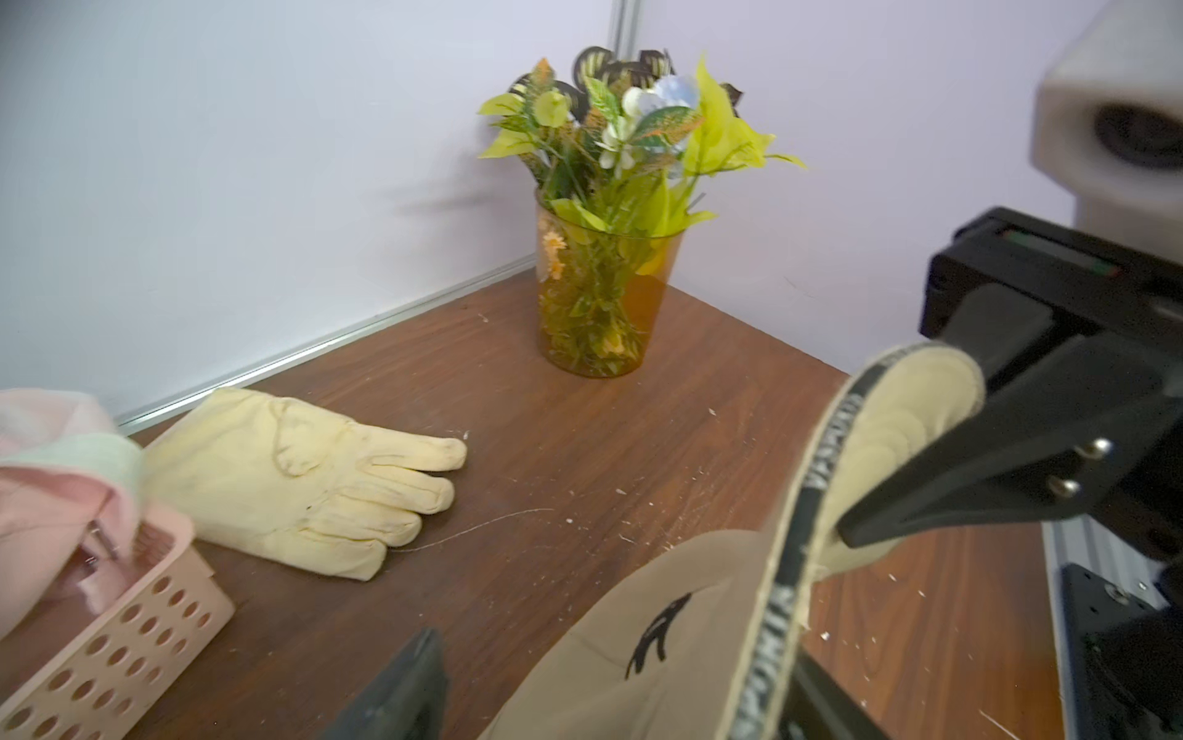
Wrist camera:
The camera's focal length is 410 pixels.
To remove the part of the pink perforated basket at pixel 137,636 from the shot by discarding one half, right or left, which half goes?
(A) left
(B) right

(A)

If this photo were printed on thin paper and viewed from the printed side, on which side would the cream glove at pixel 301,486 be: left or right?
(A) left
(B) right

(A)

